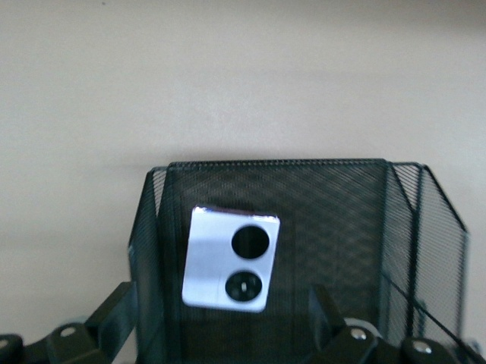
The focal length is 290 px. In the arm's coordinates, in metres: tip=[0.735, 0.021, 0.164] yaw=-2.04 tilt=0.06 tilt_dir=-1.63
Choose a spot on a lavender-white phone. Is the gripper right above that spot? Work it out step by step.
Lavender-white phone: at (229, 259)
Spot straight below the gripper: (225, 245)
Gap right in the picture ≈ 0.003 m
Gap up in the picture ≈ -0.012 m
Picture right, in the arm's axes = (cos(yaw), sin(yaw)) = (cos(-2.04), sin(-2.04)) = (-0.452, -0.892)
Picture up, in the arm's axes = (-sin(yaw), cos(yaw)) = (0.892, -0.452)
Move = gap right · picture right + gap up · picture up = 0.003 · (-0.452, -0.892) + (-0.012) · (0.892, -0.452) = (-0.012, 0.003) m
New position = tip + move = (0.735, 0.021) + (-0.012, 0.003) = (0.723, 0.024) m
Distance to move = √((-0.012)² + 0.003²) = 0.012 m
Lined up (within 0.02 m)? 0.012 < 0.02, so yes
